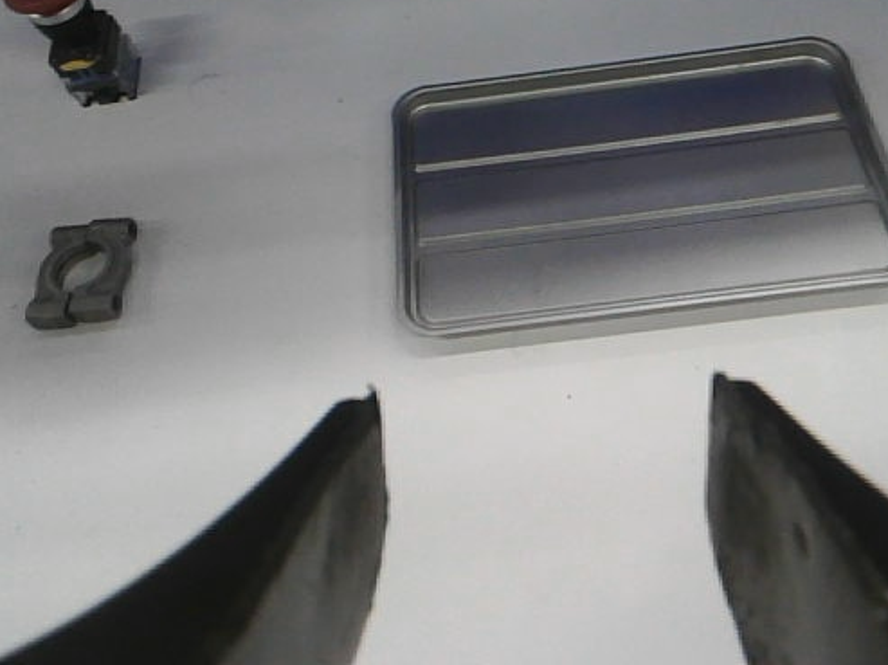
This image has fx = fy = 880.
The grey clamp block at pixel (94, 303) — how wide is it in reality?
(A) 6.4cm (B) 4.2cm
B
